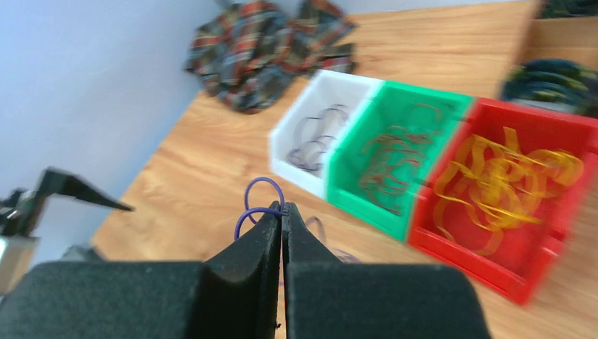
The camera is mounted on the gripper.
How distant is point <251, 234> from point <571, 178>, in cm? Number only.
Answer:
32.0
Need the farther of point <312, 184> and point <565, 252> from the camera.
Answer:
point <312, 184>
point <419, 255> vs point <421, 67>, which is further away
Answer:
point <421, 67>
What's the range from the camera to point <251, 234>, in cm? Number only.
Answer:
10.1
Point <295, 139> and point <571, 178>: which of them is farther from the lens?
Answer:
point <295, 139>
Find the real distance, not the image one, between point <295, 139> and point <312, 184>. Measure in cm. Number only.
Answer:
9.6
